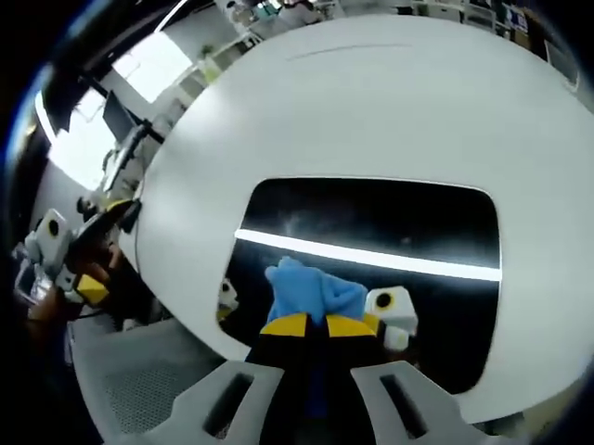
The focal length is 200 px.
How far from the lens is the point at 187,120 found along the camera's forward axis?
458mm

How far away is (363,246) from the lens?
5.35 inches

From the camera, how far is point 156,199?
1.058ft

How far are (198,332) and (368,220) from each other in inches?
8.06

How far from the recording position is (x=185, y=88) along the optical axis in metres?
2.908

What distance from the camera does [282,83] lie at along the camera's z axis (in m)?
0.298

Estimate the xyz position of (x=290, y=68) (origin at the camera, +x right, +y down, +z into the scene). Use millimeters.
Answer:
(-37, -352, 327)

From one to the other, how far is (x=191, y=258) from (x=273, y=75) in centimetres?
40.7

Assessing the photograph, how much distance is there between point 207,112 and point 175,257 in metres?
0.391

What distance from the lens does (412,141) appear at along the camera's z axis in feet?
0.511

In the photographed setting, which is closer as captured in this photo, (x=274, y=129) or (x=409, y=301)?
(x=409, y=301)

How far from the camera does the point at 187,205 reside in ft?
0.823

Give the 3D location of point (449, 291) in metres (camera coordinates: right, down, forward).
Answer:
(0.095, 0.043, 0.100)

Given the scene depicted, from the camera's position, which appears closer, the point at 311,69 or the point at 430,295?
the point at 430,295

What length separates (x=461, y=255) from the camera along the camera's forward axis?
105 mm

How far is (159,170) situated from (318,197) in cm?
47.5

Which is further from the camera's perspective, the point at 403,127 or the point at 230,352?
the point at 403,127

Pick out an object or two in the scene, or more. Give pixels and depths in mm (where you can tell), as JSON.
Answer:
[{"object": "blue cloth", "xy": [311, 292], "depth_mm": 109}, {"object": "dark mirror", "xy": [390, 232]}]
